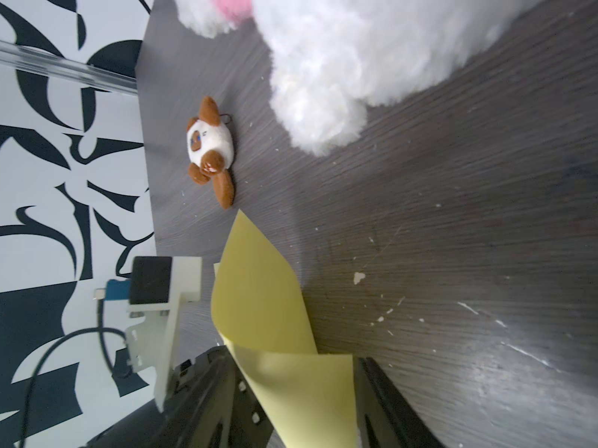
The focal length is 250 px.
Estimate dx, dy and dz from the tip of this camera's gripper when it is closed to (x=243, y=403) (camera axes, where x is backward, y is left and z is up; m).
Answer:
(-0.062, 0.036, -0.054)

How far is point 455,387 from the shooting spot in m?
0.132

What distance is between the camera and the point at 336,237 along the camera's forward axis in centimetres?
18.7

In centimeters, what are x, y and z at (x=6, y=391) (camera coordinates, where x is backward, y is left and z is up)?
(-50.5, 59.2, -31.6)

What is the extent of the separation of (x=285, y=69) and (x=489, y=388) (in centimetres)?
17.1

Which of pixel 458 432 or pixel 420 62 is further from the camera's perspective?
pixel 458 432

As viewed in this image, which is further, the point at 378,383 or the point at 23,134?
the point at 23,134

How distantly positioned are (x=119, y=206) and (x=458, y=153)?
2.532ft

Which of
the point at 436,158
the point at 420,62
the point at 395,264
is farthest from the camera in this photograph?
the point at 395,264

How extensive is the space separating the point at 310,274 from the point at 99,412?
0.690 metres

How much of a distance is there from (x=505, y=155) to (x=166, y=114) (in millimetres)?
557

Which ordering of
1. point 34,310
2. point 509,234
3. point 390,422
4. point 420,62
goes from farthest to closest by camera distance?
point 34,310, point 509,234, point 420,62, point 390,422

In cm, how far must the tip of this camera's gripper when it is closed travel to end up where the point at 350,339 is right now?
9.9

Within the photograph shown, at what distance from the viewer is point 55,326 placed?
55.7 centimetres

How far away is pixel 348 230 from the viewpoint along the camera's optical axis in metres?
0.179

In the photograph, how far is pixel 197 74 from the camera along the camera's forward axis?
1.194 feet

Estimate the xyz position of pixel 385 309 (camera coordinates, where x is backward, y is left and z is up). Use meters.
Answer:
(-0.160, -0.055, -0.051)

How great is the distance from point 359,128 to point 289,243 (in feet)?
0.439

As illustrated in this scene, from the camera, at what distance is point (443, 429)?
0.137 m

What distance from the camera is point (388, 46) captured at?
0.080 metres

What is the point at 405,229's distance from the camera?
0.147 m

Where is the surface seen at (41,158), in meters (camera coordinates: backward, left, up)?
(-0.591, 0.604, 0.144)

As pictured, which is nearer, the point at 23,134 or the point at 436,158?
the point at 436,158

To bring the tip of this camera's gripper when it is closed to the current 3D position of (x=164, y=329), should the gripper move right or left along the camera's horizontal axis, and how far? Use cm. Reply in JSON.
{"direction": "left", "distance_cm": 9.4}

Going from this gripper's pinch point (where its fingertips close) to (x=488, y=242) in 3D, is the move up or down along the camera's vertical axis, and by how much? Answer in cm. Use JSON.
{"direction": "up", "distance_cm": 4.3}

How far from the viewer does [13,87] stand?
58.2 centimetres
